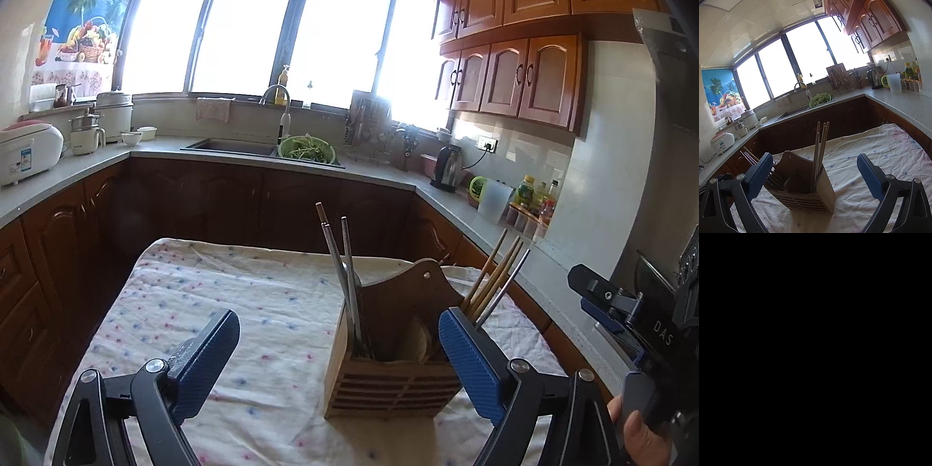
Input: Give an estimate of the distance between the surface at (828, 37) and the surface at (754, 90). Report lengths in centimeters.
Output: 179 cm.
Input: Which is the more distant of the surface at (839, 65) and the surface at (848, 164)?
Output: The surface at (839, 65).
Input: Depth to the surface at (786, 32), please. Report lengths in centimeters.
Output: 156 cm.
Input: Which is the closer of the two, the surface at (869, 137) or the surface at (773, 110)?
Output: The surface at (869, 137).
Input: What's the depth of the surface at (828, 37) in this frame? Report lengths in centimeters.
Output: 156 cm.
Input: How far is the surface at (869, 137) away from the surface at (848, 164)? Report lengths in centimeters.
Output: 17 cm.
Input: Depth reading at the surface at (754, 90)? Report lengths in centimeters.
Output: 201 cm.
